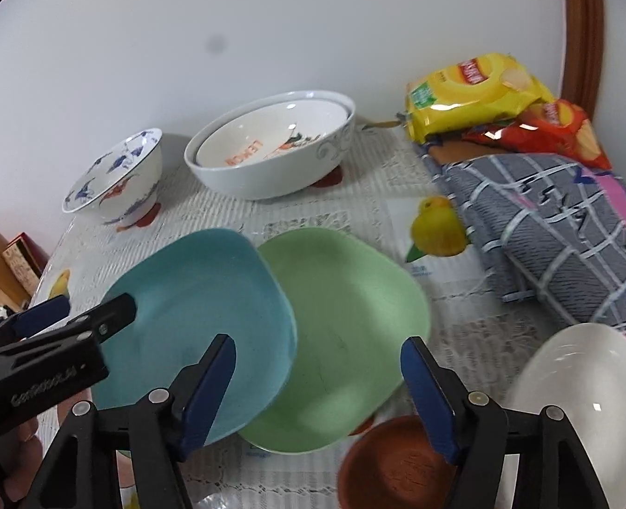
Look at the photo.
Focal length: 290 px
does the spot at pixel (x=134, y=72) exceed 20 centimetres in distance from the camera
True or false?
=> true
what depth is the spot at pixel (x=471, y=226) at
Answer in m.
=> 0.209
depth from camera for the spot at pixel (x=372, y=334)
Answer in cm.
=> 18.4
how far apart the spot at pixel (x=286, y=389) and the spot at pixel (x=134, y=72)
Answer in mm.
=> 458
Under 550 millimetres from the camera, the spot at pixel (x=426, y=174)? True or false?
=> true
